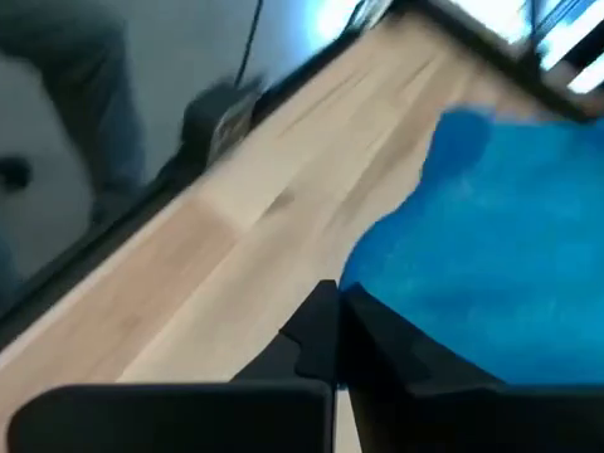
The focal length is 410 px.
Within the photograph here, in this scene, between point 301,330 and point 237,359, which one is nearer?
point 301,330

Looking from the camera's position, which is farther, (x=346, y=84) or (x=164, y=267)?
(x=346, y=84)

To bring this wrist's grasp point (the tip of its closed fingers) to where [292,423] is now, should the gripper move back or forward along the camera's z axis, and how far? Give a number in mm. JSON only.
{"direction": "back", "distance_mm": 74}

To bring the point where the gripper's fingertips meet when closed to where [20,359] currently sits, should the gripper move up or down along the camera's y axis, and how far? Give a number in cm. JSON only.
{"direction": "down", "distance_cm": 4.7}

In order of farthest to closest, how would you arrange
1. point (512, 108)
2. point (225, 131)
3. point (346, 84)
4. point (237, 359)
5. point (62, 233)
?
point (62, 233)
point (512, 108)
point (346, 84)
point (225, 131)
point (237, 359)

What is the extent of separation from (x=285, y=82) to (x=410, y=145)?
141mm

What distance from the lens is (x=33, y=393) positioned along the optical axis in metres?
0.195

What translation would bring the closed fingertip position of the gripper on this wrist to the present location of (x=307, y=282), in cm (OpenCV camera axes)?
(-0.7, 2.1, 17.8)

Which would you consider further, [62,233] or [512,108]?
[62,233]

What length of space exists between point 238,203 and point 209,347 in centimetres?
10.7

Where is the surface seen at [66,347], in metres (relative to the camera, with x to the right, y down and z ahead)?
(-0.123, 0.063, 0.210)

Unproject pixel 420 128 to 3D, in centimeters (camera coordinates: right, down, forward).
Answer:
(12.8, -10.5, 43.8)

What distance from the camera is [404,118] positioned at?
43.7 centimetres

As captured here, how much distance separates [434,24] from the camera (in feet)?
1.890

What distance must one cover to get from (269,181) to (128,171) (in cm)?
60.6

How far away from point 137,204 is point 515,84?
54.5 cm

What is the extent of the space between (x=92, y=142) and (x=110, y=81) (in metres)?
0.129

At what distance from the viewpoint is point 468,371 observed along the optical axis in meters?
0.061

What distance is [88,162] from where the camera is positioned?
76.8cm

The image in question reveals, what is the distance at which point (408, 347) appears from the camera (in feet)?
0.224

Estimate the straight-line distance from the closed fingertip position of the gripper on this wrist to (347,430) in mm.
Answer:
168

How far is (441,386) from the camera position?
57 millimetres

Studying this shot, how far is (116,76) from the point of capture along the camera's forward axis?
0.653 m

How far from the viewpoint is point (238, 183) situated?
308 millimetres

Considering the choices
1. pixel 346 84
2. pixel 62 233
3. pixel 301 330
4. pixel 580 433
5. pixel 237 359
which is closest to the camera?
pixel 580 433

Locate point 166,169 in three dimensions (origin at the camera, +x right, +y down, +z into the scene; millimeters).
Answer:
(-96, -41, 288)
